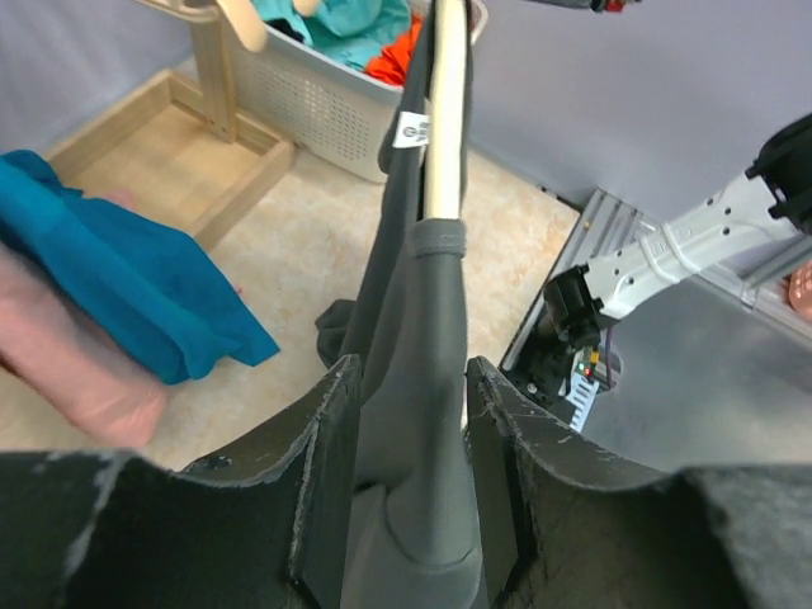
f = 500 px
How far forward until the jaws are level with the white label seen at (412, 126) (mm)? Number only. 147
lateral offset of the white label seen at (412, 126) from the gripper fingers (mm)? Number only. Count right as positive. -2
